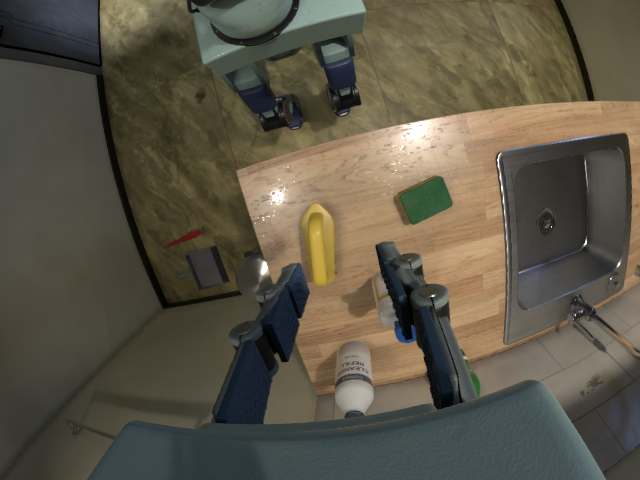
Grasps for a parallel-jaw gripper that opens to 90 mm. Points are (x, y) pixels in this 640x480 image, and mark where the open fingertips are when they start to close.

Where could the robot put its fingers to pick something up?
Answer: [[300, 245], [337, 248]]

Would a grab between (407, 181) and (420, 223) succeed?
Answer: Yes

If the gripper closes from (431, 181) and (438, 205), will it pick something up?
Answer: No

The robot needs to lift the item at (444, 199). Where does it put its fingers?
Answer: [[414, 178], [431, 217]]

